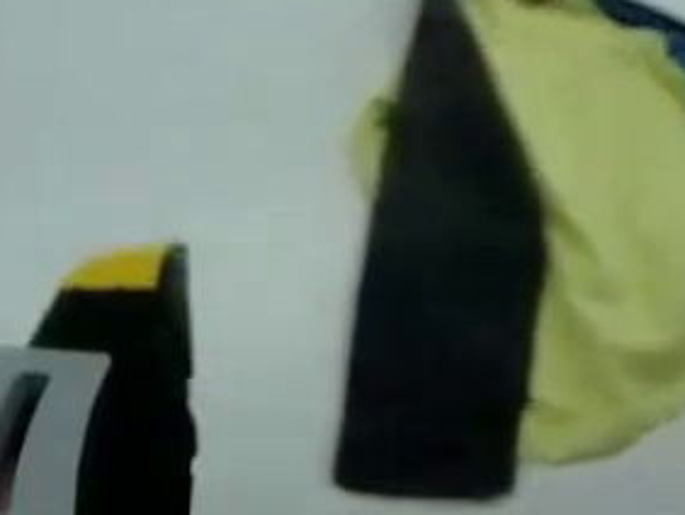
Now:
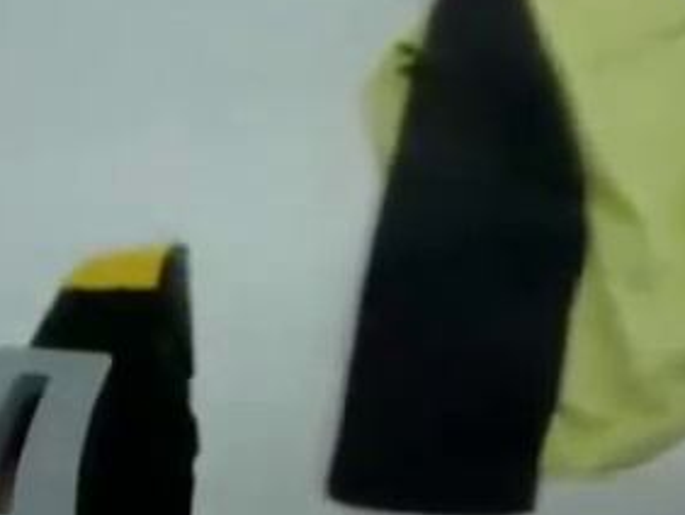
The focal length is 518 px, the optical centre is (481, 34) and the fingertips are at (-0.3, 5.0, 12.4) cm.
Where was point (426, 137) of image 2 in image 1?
[404, 178]
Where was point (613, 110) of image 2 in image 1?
[564, 148]
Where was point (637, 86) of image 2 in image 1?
[586, 125]
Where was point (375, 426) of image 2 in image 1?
[371, 419]
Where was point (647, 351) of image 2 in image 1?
[607, 353]
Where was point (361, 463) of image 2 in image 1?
[359, 451]
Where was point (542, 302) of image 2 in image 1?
[511, 311]
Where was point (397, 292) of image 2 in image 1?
[386, 308]
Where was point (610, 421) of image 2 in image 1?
[577, 415]
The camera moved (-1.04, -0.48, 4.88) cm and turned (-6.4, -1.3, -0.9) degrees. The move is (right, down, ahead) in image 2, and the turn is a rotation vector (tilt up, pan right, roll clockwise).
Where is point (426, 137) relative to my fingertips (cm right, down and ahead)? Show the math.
Match in image 1: (404, 178)
Lens distortion: too large to triangulate
Estimated depth ≈ 26.2 cm
Right of the camera = (x − centre x) × depth ÷ focal length = (426 − 481) × 26.2 ÷ 518 = -2.8 cm
Down from the camera = (y − centre y) × depth ÷ focal length = (137 − 34) × 26.2 ÷ 518 = 5.2 cm
From the fingertips = (right, down, depth) − fingertips = (-2.8, 5.2, 26.2) − (-0.3, 5.0, 12.4) = (-2.5, 0.2, 13.8) cm
If I closed now, would that point be between the fingertips? no
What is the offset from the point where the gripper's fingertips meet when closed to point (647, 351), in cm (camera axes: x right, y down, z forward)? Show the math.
Match in image 1: (607, 353)
Lens distortion: noticeable, but triangulation still works here
Corrected for the turn = (607, 353) rotated by (6.4, 1.3, 0.9) degrees = (607, 281)
Parallax in y = 281 − 351 = -70 px
Pixels from centre = 281 − 34 = 247 px
Depth = (focal length × move down − pixels from centre × move ahead) ÷ parallax = (518 × (-0.48) − 247 × 4.88) ÷ (-70) = (-248.64 − 1205.36) ÷ (-70) = -1454 ÷ (-70) = 20.8 cm
Right of the camera ≈ 8.1 cm
Down from the camera ≈ 15.4 cm
From the fingertips = (right, down, depth) − fingertips = (8.1, 15.4, 20.8) − (-0.3, 5.0, 12.4) = (8.4, 10.4, 8.4) cm
If I closed now, would that point be between the fingertips? no
